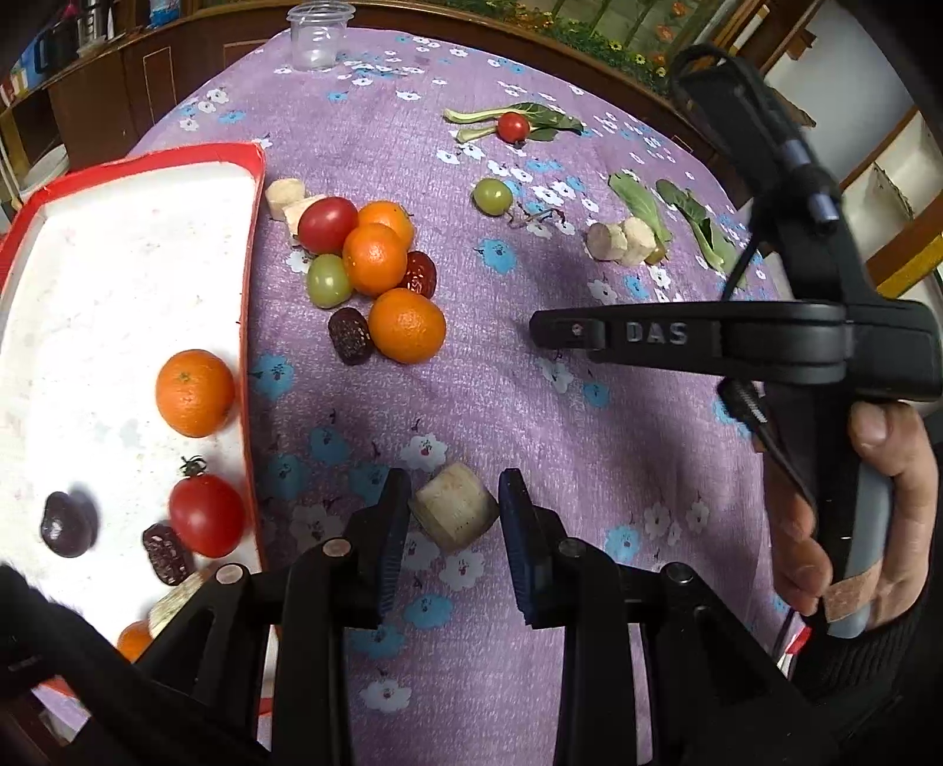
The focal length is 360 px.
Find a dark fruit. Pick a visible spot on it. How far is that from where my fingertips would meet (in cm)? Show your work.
Where the fingertips would meet: pixel (452, 481), depth: about 13.1 cm
Dark fruit: pixel (348, 330), depth: about 16.1 cm
Forward = object depth - fingertip depth = 16.1 - 13.1 = 3.0 cm
Right of the fingertips: about -4.8 cm
Down from the fingertips: about -6.0 cm
Distance = sqrt(forward^2 + right^2 + down^2) = sqrt(3.0^2 + (-4.8)^2 + (-6.0)^2) = 8.2 cm
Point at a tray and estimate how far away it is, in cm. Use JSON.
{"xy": [165, 227], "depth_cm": 15.4}
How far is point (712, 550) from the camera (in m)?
0.194
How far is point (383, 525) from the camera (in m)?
0.089
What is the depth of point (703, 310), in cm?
7.4
